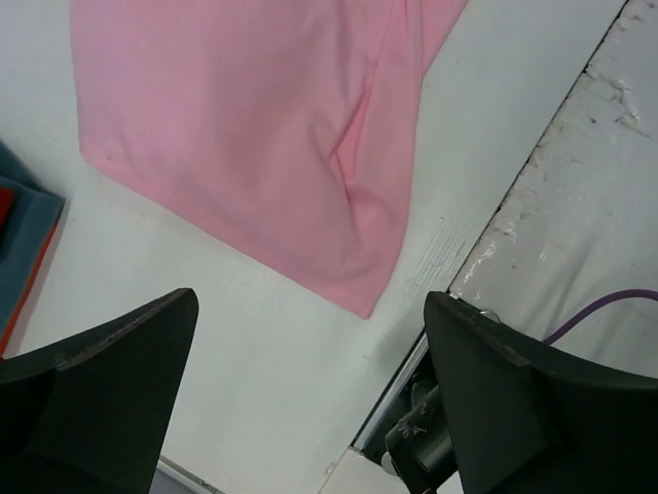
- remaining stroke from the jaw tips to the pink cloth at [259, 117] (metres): 0.29
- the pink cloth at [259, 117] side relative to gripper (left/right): left
